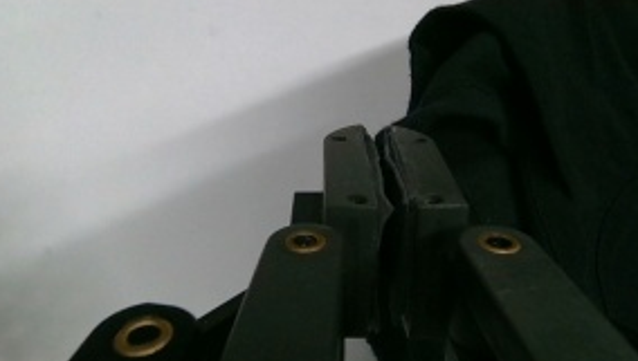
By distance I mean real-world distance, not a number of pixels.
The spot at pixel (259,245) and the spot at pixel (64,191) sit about 9.5 centimeters from each other.
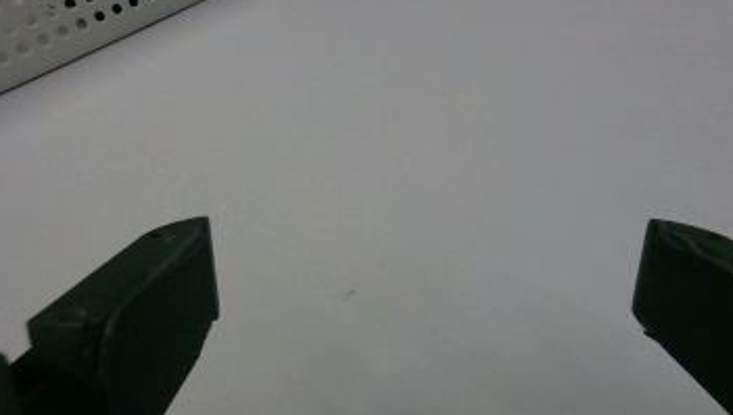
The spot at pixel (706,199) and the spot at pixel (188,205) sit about 24.4 centimeters from each other.
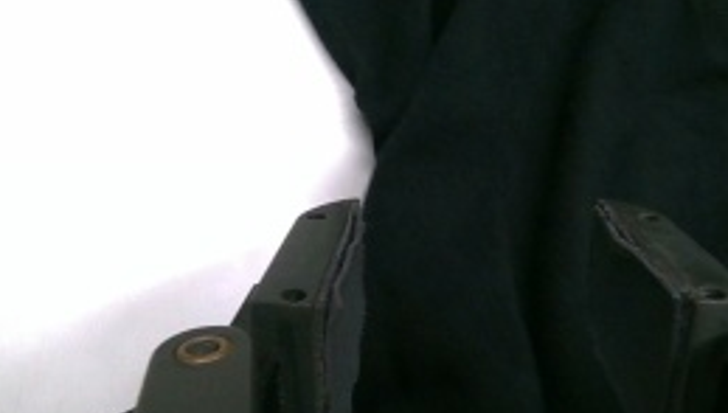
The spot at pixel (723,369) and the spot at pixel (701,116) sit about 19.2 centimeters from each other.
